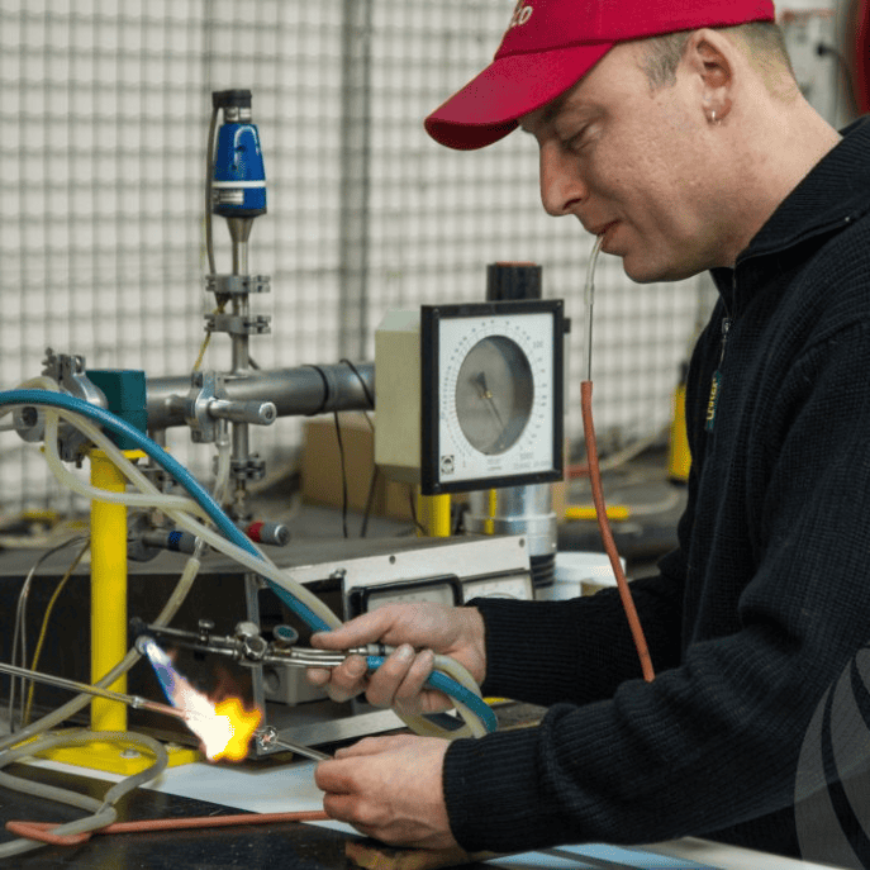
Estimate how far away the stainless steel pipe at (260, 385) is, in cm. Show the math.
Endpoints: (146, 404), (374, 384)
Real size ≈ 22.1 cm
Apparent size = √((374 − 146)² + (404 − 384)²) = 229 px
Focal length ≈ 2570 px
Depth = focal length × real size / apparent size = 2570 × 22.1 / 229 = 248.0 cm
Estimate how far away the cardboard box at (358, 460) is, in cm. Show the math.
Endpoints: (301, 486), (409, 486)
Real size ≈ 14.7 cm
Apparent size = 409 − 301 = 108 px
Depth = focal length × real size / apparent size = 2570 × 14.7 / 108 = 349.8 cm
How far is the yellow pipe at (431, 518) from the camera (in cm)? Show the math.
Endpoints: (434, 495), (434, 536)
Real size ≈ 4.2 cm
Apparent size = 536 − 495 = 41 px
Depth = focal length × real size / apparent size = 2570 × 4.2 / 41 = 263.3 cm
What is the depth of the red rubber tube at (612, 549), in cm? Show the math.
Endpoints: (582, 380), (646, 682)
Real size ≈ 26.1 cm
Apparent size = √((646 − 582)² + (682 − 380)²) = 309 px
Depth = focal length × real size / apparent size = 2570 × 26.1 / 309 = 217.1 cm
